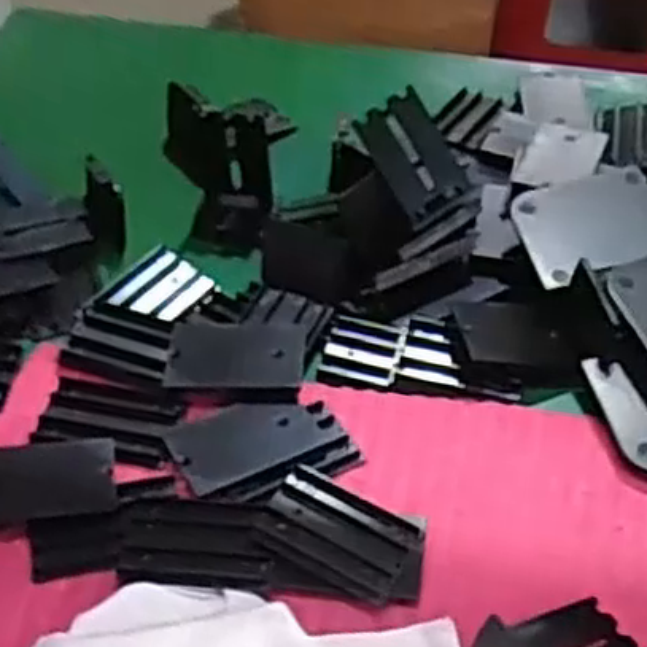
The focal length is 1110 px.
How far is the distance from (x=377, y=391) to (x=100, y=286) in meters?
0.140

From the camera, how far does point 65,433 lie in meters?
0.446

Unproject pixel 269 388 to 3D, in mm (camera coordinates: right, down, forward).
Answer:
(-22, 27, 453)

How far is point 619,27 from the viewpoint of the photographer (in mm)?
2232

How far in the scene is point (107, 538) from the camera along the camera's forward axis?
40.5 cm

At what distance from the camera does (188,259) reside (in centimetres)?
52.4

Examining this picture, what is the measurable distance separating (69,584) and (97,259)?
6.89 inches

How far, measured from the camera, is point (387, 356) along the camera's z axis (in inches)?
18.68

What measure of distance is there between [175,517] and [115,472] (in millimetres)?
33

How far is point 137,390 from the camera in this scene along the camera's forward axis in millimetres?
453

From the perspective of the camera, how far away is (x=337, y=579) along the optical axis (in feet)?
1.272

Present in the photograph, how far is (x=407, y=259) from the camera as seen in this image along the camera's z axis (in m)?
0.495

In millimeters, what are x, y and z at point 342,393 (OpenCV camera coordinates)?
(8, 29, 457)

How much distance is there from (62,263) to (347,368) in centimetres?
14.3

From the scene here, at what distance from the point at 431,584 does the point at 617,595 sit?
6.8 centimetres

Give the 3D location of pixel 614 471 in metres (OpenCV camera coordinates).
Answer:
(0.115, 0.058, 0.425)

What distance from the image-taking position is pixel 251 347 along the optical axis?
0.461 metres
